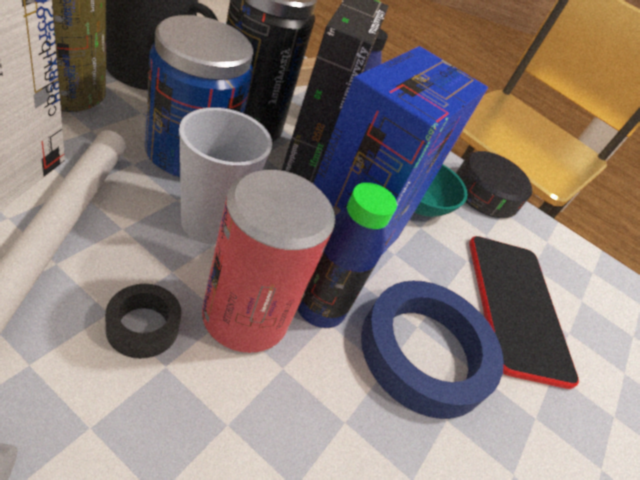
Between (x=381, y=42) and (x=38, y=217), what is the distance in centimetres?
35.4

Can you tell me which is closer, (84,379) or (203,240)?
(84,379)

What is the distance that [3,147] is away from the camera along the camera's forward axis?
352 mm

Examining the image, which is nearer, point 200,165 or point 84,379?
point 84,379

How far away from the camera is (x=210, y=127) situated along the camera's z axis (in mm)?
392

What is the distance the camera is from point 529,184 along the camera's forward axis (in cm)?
57.0

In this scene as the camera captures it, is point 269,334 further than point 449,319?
No

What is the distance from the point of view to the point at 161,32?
0.39m

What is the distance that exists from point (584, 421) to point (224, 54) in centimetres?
41.5

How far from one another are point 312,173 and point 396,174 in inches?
5.44

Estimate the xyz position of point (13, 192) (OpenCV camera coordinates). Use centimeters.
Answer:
(-23.6, -3.7, 38.3)

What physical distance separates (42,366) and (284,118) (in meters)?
0.32

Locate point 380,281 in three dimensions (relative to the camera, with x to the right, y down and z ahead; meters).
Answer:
(0.054, 0.037, 0.446)

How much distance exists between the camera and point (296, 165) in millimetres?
462

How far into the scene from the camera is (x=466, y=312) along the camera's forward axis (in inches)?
16.43

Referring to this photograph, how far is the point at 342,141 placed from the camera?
1.155 feet

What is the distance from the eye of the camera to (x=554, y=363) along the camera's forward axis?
1.409 ft
